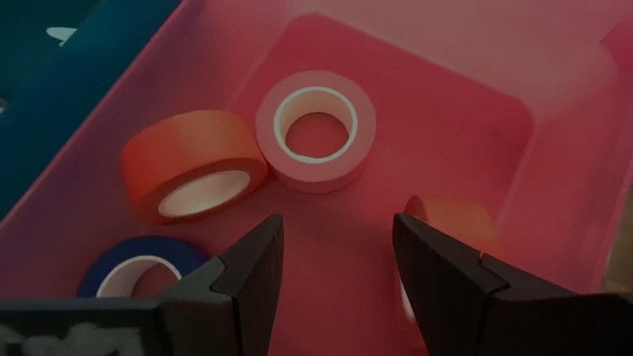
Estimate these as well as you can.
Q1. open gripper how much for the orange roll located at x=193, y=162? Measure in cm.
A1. 5.8 cm

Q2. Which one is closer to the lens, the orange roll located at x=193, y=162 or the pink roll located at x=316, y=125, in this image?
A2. The orange roll

